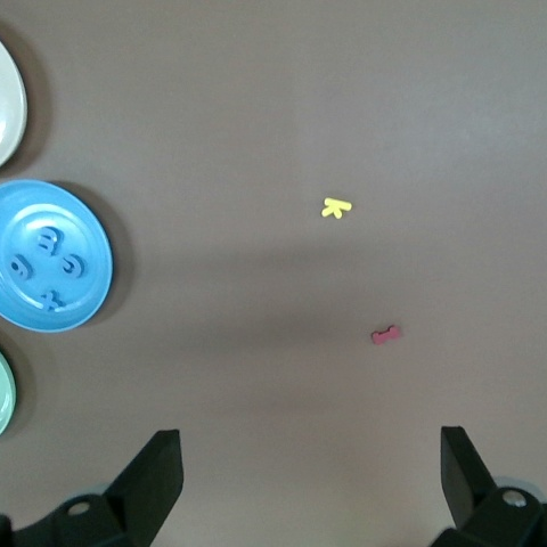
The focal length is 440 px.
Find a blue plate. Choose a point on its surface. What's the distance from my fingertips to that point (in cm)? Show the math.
Where the fingertips would meet: at (310, 435), depth ≈ 16.4 cm
Blue plate: at (42, 253), depth ≈ 58.4 cm
Ahead = object depth - fingertip depth = 58.4 - 16.4 = 42.0 cm
Right of the fingertips ≈ -38.6 cm
Down from the fingertips ≈ -8.9 cm
Straight-line distance = √(ahead² + right² + down²) = √(42.0² + (-38.6)² + (-8.9)²) = 57.7 cm
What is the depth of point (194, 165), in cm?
54.8
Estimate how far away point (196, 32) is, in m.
0.52
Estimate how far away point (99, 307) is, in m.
0.60
